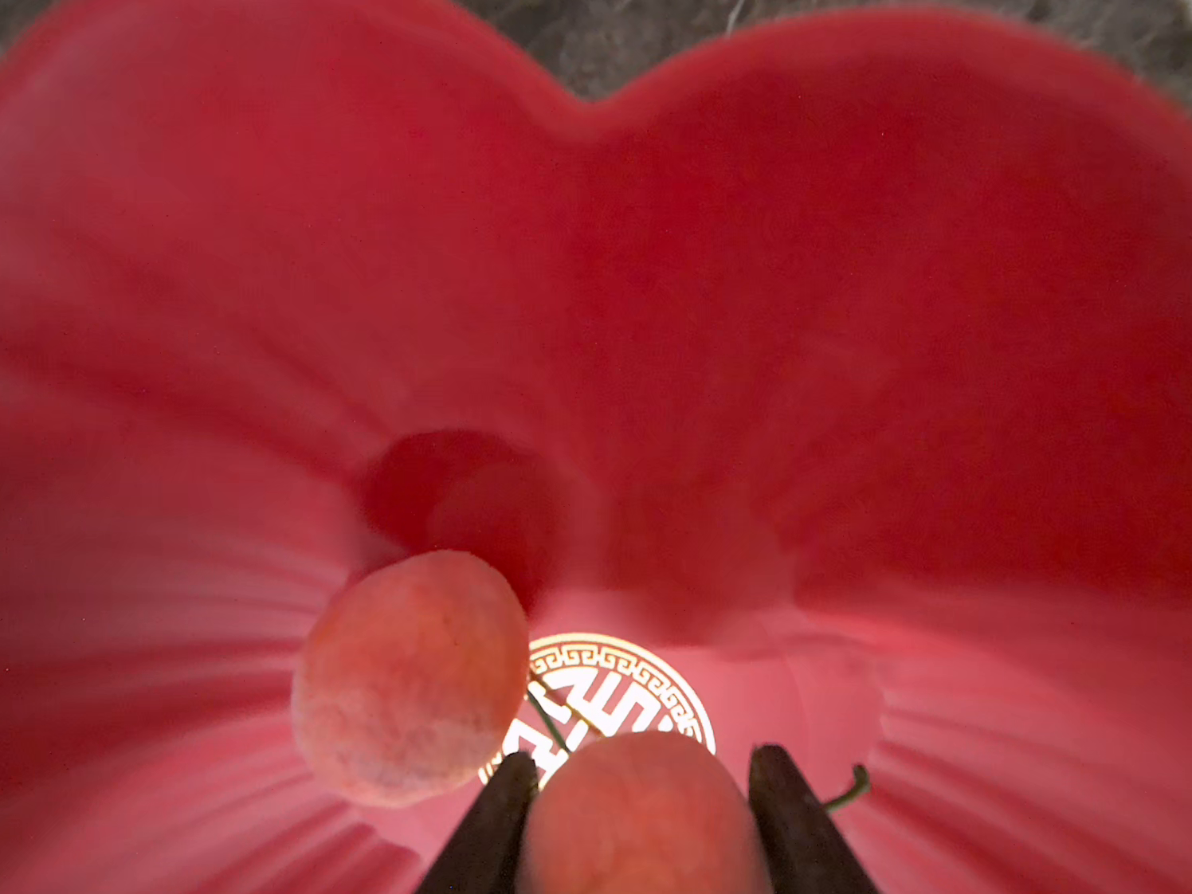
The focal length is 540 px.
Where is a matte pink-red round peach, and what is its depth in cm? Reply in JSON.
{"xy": [416, 653], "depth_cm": 9.4}
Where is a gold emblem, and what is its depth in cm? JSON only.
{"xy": [623, 687], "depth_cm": 12.5}
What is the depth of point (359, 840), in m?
0.143
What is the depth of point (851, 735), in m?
0.121
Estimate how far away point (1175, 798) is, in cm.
7.8
